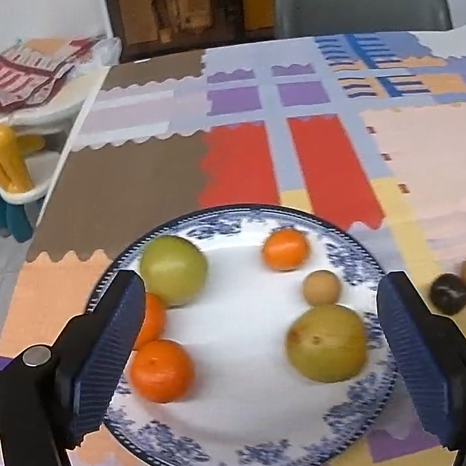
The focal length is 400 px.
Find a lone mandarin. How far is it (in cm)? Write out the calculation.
Location: (286, 250)
Endpoints: (262, 249), (310, 249)
Span in the image = 310 - 262 = 48 px
Physical span ~ 3.5 cm
Depth = focal length * physical span / span in the image = 400 * 3.5 / 48 = 29.2 cm
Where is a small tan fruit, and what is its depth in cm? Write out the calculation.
Location: (322, 288)
Endpoints: (302, 290), (342, 285)
Span in the image = sqrt((342 - 302)**2 + (290 - 285)**2) = 40 px
Physical span ~ 2.7 cm
Depth = focal length * physical span / span in the image = 400 * 2.7 / 40 = 27.0 cm
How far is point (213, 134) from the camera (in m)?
0.449
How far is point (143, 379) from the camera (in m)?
0.201
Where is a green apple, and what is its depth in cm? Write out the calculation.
Location: (175, 270)
Endpoints: (144, 246), (201, 292)
Span in the image = sqrt((201 - 144)**2 + (292 - 246)**2) = 73 px
Physical span ~ 4.9 cm
Depth = focal length * physical span / span in the image = 400 * 4.9 / 73 = 26.8 cm
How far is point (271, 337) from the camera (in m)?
0.252
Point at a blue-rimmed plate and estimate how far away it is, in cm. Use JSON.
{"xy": [335, 438], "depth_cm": 18.6}
